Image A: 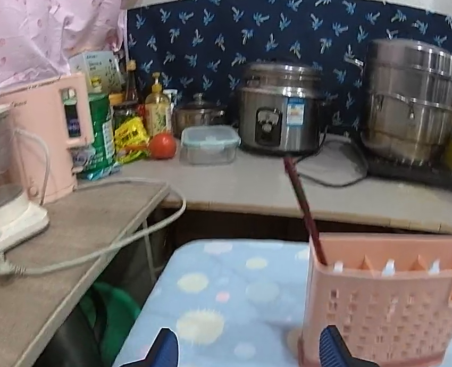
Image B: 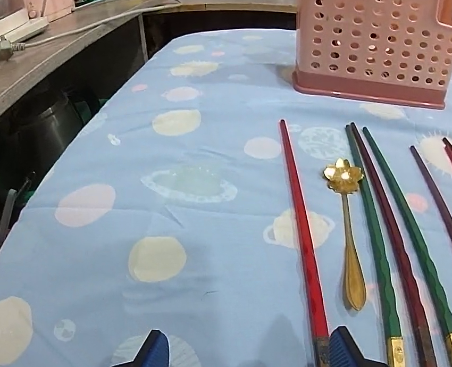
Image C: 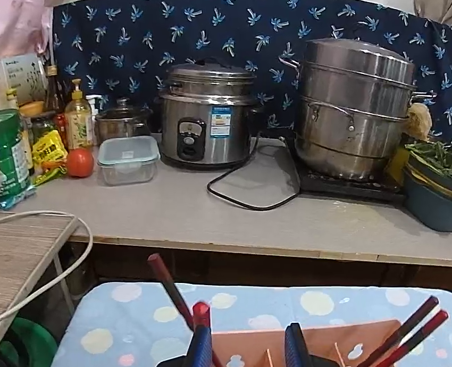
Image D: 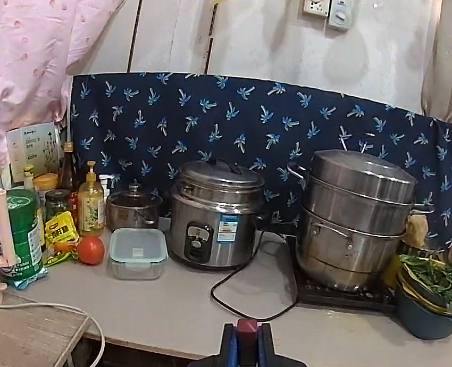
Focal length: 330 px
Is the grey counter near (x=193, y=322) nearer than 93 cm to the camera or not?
yep
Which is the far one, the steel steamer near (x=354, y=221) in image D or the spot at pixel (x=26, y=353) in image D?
the steel steamer near (x=354, y=221) in image D
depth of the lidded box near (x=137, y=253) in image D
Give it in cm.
77.3 cm
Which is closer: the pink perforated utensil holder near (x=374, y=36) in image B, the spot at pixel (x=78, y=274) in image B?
the spot at pixel (x=78, y=274) in image B
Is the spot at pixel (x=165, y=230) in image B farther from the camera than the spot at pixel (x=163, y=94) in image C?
nope
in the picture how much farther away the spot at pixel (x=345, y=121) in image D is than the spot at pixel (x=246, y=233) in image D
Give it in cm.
14.0 cm
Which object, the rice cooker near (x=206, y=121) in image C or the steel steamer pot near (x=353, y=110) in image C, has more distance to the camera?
the rice cooker
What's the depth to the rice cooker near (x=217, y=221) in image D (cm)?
81.0 cm
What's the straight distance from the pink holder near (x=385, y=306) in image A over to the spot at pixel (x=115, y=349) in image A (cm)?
59.1 cm
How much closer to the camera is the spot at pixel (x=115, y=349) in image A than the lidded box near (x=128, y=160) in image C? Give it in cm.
10.6 cm
